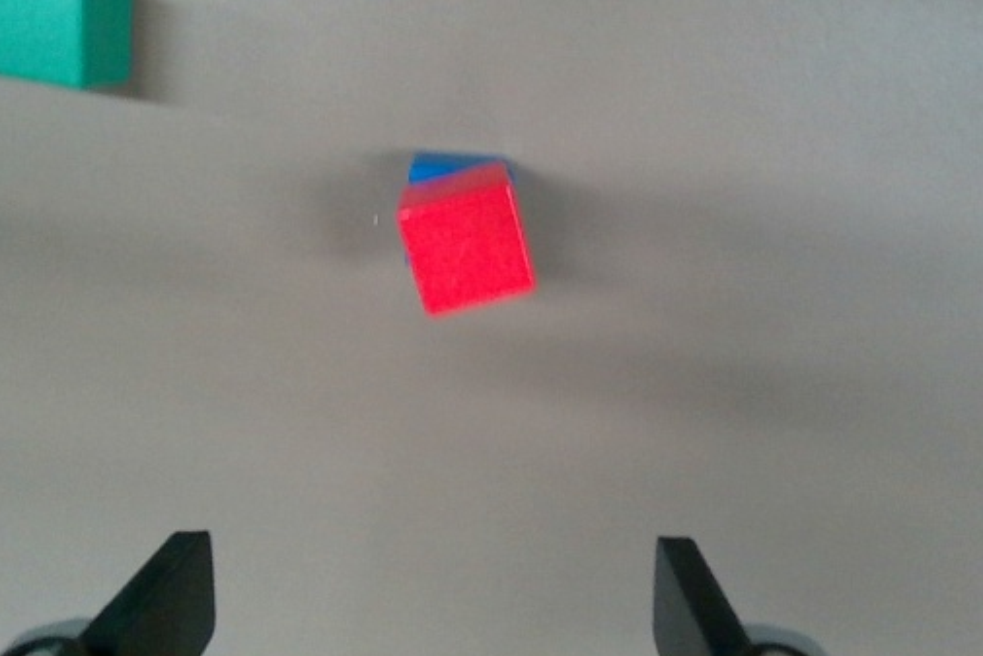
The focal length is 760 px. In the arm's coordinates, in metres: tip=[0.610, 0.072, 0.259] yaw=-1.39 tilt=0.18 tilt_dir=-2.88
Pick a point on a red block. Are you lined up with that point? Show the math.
Red block: at (468, 248)
Going straight down, the gripper lands at: (456, 304)
Offset right in the image ≈ 0.006 m
Offset up in the image ≈ 0.025 m
Image right, in the arm's axes = (cos(yaw), sin(yaw)) = (cos(-1.39), sin(-1.39)) = (0.180, -0.984)
Image up, in the arm's axes = (-sin(yaw), cos(yaw)) = (0.984, 0.180)
Move = offset right × image right + offset up × image up = 0.006 × (0.180, -0.984) + 0.025 × (0.984, 0.180) = (0.026, -0.001) m
New position = tip + move = (0.610, 0.072) + (0.026, -0.001) = (0.636, 0.071) m
Distance to move = √(0.026² + (-0.001)²) = 0.026 m
Lined up (within 0.02 m)? 0.026 ≥ 0.02, so no
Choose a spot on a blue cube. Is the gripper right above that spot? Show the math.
Blue cube: at (452, 164)
Going straight down, the gripper lands at: (456, 304)
Offset right in the image ≈ -0.002 m
Offset up in the image ≈ 0.052 m
Image right, in the arm's axes = (cos(yaw), sin(yaw)) = (cos(-1.39), sin(-1.39)) = (0.180, -0.984)
Image up, in the arm's axes = (-sin(yaw), cos(yaw)) = (0.984, 0.180)
Move = offset right × image right + offset up × image up = -0.002 × (0.180, -0.984) + 0.052 × (0.984, 0.180) = (0.051, 0.011) m
New position = tip + move = (0.610, 0.072) + (0.051, 0.011) = (0.661, 0.083) m
Distance to move = √(0.051² + 0.011²) = 0.052 m
Lined up (within 0.02 m)? 0.052 ≥ 0.02, so no
